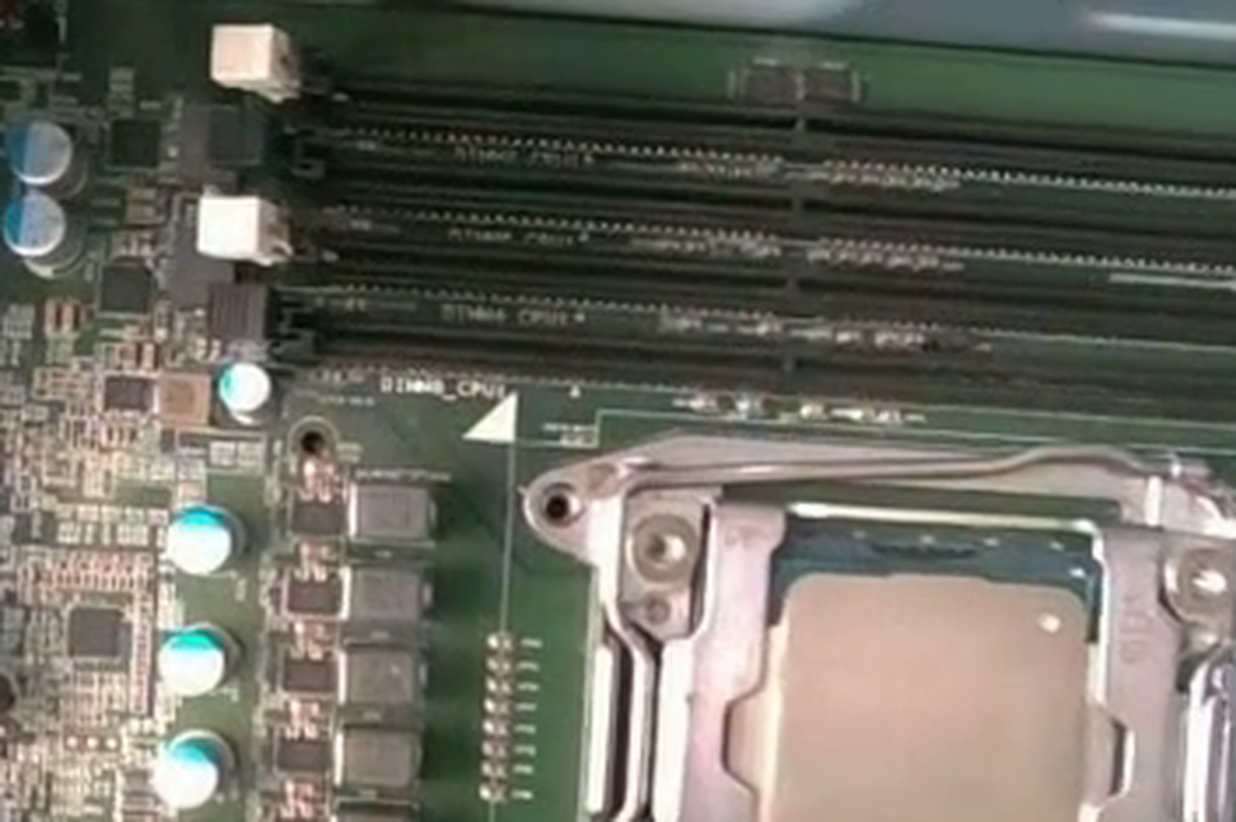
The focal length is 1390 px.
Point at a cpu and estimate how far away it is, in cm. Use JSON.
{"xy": [933, 753], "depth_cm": 17.6}
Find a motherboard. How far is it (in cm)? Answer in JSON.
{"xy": [71, 564], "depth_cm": 18.1}
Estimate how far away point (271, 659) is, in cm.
18.1
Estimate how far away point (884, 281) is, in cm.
18.2
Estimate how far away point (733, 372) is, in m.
0.182
